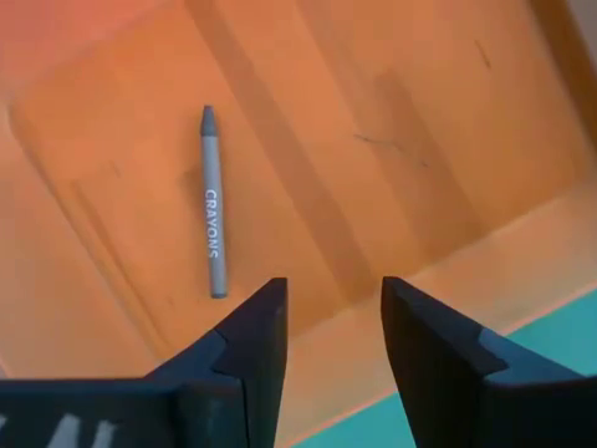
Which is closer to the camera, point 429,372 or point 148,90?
point 429,372

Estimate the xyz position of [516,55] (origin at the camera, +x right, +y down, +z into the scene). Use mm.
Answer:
(101, -78, 185)

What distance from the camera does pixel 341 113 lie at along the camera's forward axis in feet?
0.620

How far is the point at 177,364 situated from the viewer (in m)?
0.062

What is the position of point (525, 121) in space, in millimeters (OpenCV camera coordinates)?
(108, -49, 189)

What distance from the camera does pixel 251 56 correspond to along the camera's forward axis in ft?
0.610

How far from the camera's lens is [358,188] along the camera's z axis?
19.4 centimetres

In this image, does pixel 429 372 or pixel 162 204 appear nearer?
pixel 429 372

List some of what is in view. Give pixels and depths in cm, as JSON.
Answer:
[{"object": "grey crayon", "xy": [213, 205], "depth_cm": 18.6}]

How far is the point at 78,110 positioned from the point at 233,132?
0.241 feet

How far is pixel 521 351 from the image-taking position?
0.065 m

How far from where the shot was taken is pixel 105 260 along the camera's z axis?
0.198 meters

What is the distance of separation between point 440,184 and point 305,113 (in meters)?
0.073

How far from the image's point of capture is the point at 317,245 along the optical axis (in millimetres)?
197

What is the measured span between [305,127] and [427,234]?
0.078 m

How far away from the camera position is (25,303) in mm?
201

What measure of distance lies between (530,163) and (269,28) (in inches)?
5.47
